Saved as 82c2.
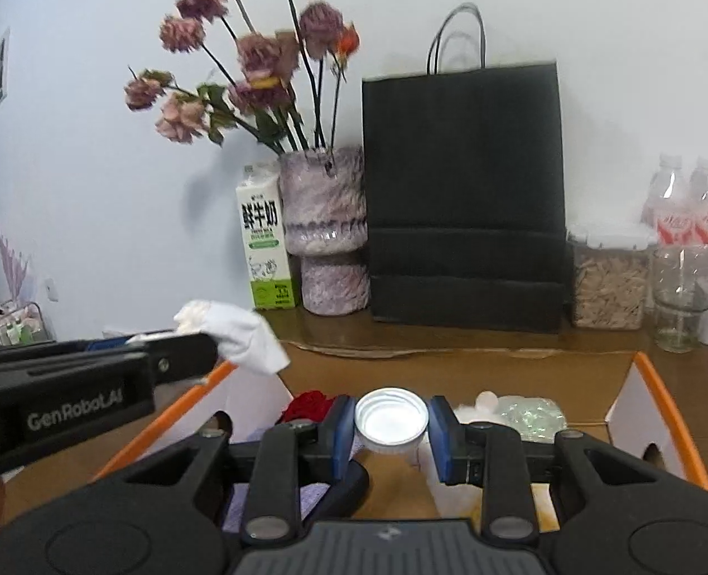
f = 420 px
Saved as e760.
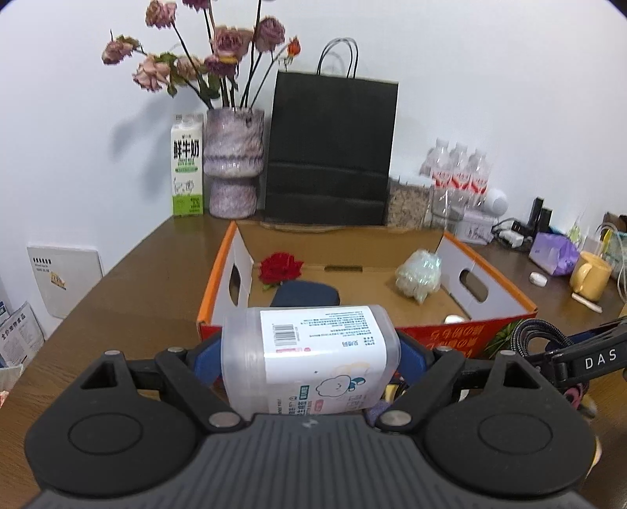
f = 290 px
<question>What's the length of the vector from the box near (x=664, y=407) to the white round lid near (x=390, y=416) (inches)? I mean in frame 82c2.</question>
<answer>7.9 inches</answer>
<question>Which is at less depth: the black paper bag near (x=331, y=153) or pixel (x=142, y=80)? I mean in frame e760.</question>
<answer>pixel (x=142, y=80)</answer>
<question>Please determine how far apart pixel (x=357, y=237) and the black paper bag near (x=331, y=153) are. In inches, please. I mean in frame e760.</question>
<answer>9.5 inches</answer>
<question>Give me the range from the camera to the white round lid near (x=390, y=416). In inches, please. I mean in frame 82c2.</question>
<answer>4.7 inches</answer>
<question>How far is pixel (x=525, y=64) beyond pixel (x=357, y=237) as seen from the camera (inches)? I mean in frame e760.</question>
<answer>4.3 inches</answer>
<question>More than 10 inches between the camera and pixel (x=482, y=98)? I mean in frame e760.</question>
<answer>yes</answer>
